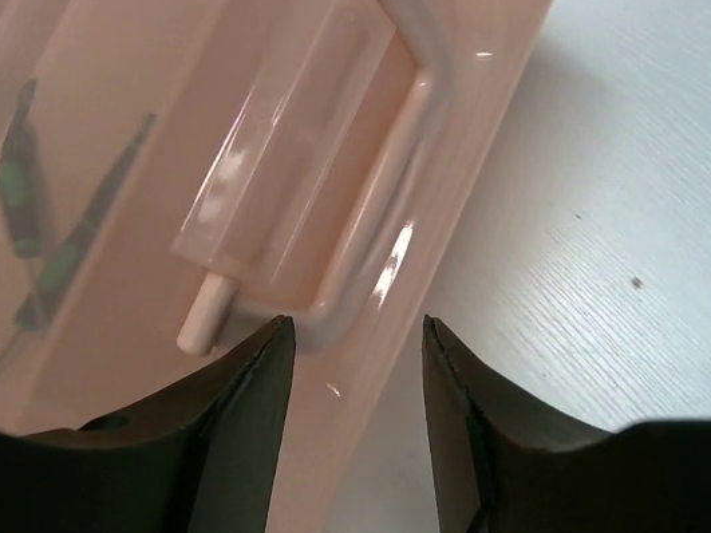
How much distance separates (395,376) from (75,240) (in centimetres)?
21.7

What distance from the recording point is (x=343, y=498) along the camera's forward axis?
0.353 metres

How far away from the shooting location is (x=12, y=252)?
221 mm

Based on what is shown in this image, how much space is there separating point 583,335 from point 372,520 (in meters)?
0.182

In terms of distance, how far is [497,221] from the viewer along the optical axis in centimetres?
35.7

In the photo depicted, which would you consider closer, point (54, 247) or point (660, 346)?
point (54, 247)

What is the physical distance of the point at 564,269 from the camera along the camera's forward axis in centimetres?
33.5

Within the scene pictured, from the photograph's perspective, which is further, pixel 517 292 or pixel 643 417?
pixel 517 292

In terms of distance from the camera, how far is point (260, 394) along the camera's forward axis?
0.108 m

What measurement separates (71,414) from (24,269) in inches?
2.46

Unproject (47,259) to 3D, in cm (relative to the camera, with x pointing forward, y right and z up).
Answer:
(22.0, -12.7, 0.3)

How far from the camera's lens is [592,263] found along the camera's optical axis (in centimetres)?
33.0

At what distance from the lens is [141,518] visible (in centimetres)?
5.8

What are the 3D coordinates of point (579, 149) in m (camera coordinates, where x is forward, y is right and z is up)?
(0.348, 0.152, 0.079)

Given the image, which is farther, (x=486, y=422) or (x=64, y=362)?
(x=64, y=362)

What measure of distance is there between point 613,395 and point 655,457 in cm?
31.7

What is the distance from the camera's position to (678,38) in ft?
1.116
